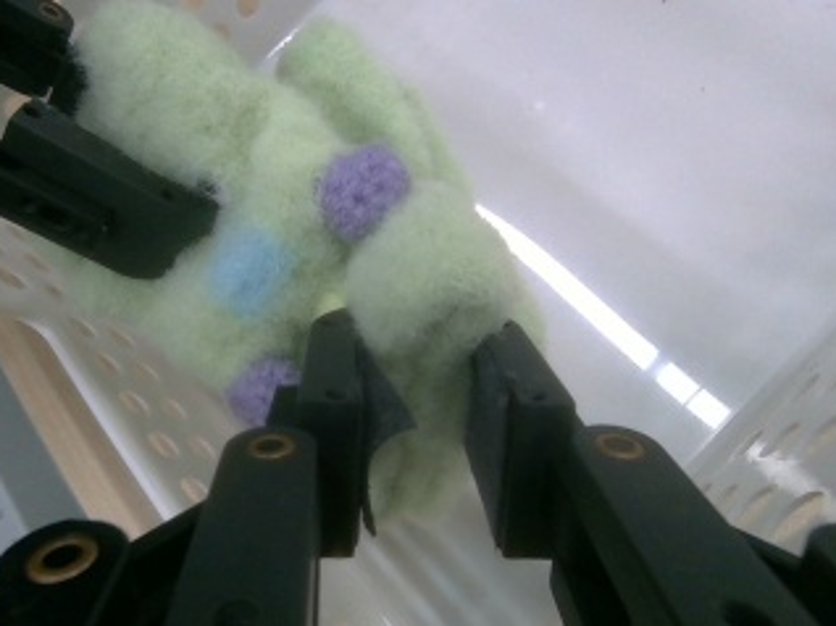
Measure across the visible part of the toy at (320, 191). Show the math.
Real size: about 6.5 cm
Opposite edges: (191, 368), (399, 84)
Size in pixels = sqrt((399 - 191)^2 + (368 - 84)^2) = 352 px
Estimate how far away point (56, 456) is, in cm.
19.7
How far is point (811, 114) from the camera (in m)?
0.149
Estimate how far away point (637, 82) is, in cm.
16.6
